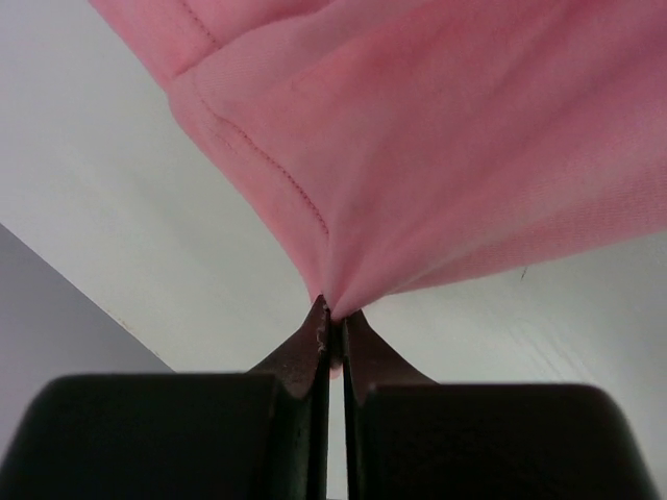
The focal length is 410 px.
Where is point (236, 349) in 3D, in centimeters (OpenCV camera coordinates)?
(-6.0, 5.7, 23.6)

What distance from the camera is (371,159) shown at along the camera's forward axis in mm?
122

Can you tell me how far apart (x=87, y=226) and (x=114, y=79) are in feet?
0.332

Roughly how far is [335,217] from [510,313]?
0.069 meters

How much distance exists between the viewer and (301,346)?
97 mm

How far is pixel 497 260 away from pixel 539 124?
4.2cm

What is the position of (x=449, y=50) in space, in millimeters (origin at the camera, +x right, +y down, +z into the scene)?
(27, -48, 97)

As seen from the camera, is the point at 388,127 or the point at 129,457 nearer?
the point at 129,457

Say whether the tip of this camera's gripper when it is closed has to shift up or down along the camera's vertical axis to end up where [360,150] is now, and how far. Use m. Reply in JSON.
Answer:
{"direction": "up", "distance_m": 0.049}

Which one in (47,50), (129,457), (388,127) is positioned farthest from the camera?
(47,50)

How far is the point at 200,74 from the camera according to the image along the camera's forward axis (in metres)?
0.123

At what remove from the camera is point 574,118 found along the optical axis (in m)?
0.094

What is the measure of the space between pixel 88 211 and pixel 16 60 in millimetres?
73

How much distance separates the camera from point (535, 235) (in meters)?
0.114

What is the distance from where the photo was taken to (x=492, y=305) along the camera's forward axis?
0.468 feet

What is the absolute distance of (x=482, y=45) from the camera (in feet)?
0.308

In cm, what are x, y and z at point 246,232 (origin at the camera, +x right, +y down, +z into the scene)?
(-3.8, -0.8, 16.9)

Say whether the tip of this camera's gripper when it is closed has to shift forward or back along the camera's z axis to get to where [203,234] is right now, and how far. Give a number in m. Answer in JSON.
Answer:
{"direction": "forward", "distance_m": 0.032}

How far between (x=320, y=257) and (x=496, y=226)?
62mm

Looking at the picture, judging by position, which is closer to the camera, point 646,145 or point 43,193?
point 646,145

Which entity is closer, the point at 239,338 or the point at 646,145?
the point at 646,145

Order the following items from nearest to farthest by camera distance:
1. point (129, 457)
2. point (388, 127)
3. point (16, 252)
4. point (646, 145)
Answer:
1. point (129, 457)
2. point (646, 145)
3. point (388, 127)
4. point (16, 252)

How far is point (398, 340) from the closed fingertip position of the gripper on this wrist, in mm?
41

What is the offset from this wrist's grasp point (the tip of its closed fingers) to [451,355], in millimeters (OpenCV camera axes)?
(48, 24, 18)

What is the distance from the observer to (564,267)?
0.122m

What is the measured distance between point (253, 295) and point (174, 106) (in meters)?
0.093

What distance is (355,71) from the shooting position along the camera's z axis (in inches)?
4.32
